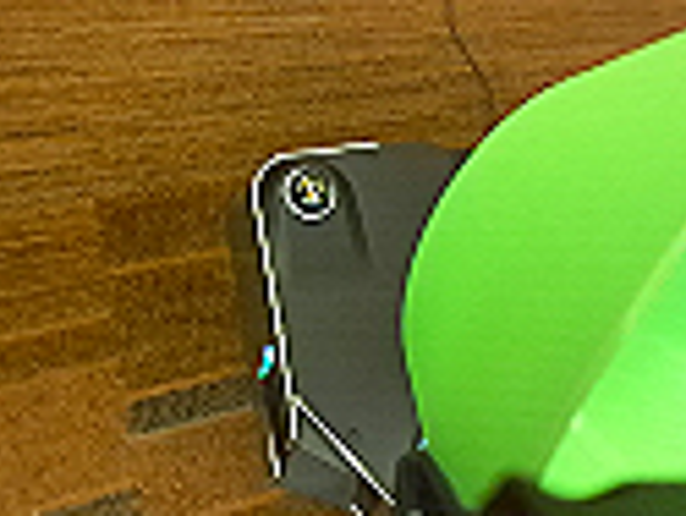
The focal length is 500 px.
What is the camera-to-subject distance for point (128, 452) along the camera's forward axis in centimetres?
68.8

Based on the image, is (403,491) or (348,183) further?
(348,183)

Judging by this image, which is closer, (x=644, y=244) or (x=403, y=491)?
(x=644, y=244)

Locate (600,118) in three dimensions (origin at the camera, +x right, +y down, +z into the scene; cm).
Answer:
(5.9, -3.2, 11.3)

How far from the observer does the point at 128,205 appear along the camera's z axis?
769 millimetres

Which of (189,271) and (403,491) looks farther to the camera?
(189,271)

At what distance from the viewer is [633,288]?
0.087m

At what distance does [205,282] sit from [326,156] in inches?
13.37

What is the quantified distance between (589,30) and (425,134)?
1.614 feet

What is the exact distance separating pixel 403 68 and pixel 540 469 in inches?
37.00

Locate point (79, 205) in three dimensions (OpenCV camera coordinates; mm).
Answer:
(-396, -79, 755)

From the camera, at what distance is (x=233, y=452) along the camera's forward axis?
71.5 centimetres

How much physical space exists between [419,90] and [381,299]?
60.0 centimetres

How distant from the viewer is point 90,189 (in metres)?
0.765

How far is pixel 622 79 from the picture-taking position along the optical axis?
0.118 m

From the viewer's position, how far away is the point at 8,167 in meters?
0.747

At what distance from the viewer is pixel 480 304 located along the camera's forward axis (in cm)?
12.1
